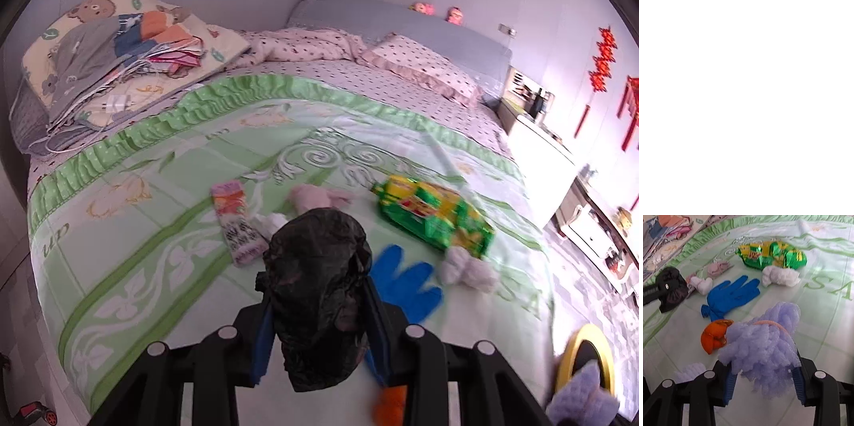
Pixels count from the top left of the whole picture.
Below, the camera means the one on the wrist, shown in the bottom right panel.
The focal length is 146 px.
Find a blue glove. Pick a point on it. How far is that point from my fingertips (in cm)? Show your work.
Where the fingertips would meet: at (766, 350), depth ~ 12.9 cm
Blue glove: at (731, 296), depth ~ 31.6 cm
Forward = object depth - fingertip depth = 31.6 - 12.9 = 18.7 cm
Right of the fingertips ~ -7.5 cm
Down from the fingertips ~ -6.7 cm
Straight-line distance = sqrt(forward**2 + right**2 + down**2) = sqrt(18.7**2 + (-7.5)**2 + (-6.7)**2) = 21.2 cm
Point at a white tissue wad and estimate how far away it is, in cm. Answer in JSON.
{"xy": [781, 276], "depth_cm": 28.0}
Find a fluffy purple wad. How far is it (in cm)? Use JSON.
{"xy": [764, 341], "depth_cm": 8.6}
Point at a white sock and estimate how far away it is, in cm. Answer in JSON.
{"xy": [703, 283], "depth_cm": 34.9}
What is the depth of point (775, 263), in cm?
32.6
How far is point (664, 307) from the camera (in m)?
0.214
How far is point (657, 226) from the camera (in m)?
0.811
